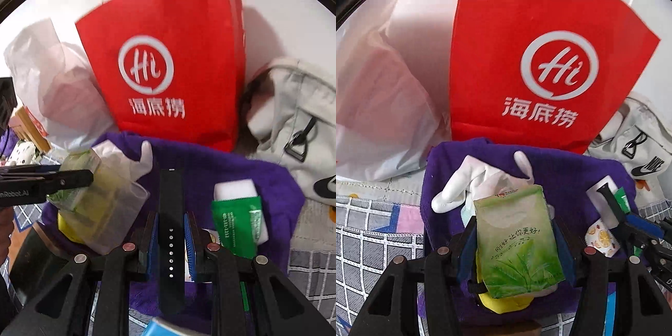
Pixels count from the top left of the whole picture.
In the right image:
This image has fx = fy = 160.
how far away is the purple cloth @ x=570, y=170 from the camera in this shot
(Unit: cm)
24.5 cm
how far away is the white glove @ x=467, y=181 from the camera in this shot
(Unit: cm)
16.0 cm
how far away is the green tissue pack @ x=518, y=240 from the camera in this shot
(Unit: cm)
9.5 cm
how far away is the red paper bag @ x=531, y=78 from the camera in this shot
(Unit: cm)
14.7 cm
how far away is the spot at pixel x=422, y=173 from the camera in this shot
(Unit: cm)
20.4 cm
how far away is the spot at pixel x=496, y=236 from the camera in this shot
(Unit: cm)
9.5 cm
